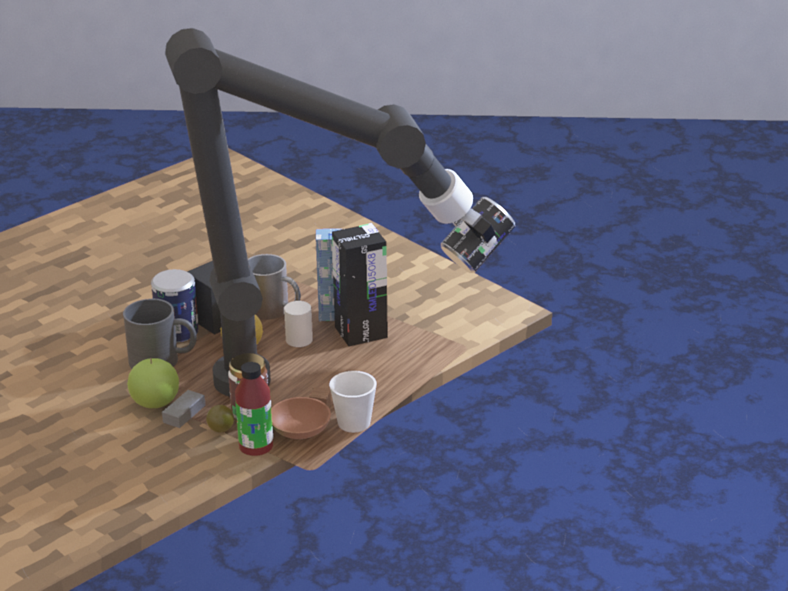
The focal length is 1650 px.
camera depth of point (177, 303)	2.83 m
the box located at (360, 284) depth value	2.80 m
lens-to-can located at (178, 298) distance	2.82 m
Distance (the mug located at (272, 285), the box located at (360, 284))	0.19 m
point (201, 266) depth value	2.90 m
